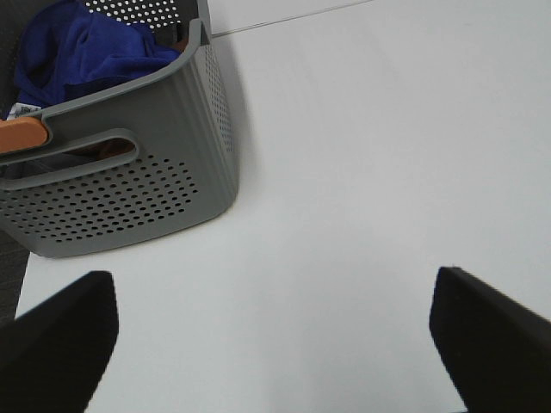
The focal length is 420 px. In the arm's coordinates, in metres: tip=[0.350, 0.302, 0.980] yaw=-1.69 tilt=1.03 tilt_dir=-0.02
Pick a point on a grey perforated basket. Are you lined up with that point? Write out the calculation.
Grey perforated basket: at (130, 184)
Going straight down, the gripper lands: below the image
Gap right in the image ≈ -0.150 m
Gap up in the image ≈ 0.182 m
Image right, in the arm's axes = (cos(yaw), sin(yaw)) = (cos(-1.69), sin(-1.69)) = (-0.119, -0.993)
Image up, in the arm's axes = (-sin(yaw), cos(yaw)) = (0.993, -0.119)
Move = gap right * image right + gap up * image up = -0.150 * (-0.119, -0.993) + 0.182 * (0.993, -0.119) = (0.199, 0.127) m
Target = tip + move = (0.350, 0.302) + (0.199, 0.127) = (0.549, 0.429) m
Length of the move = sqrt(0.199^2 + 0.127^2) = 0.236 m
Lined up (within 0.02 m)? 0.236 >= 0.02, so no
